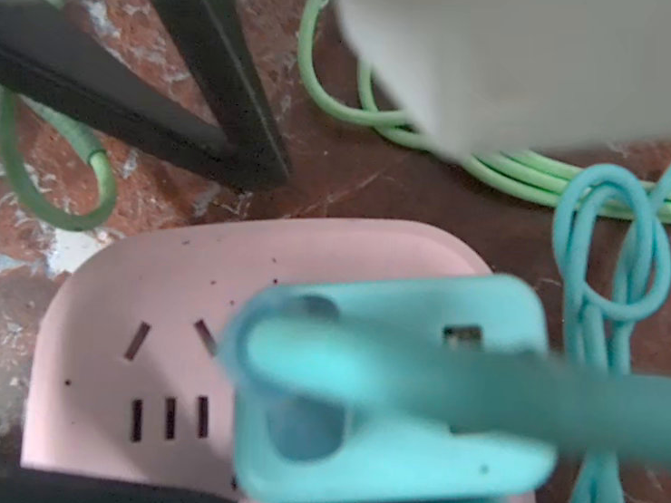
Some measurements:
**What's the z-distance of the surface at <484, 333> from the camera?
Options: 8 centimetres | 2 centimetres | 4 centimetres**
8 centimetres

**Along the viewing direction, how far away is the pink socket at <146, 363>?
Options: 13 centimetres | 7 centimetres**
13 centimetres

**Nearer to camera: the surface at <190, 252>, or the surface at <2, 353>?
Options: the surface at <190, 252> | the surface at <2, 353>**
the surface at <190, 252>

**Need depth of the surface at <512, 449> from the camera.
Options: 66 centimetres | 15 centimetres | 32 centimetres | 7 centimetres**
7 centimetres

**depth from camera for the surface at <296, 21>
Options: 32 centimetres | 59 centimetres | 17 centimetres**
17 centimetres

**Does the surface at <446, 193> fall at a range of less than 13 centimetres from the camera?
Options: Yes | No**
No

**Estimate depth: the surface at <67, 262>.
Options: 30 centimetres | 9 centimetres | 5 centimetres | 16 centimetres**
16 centimetres

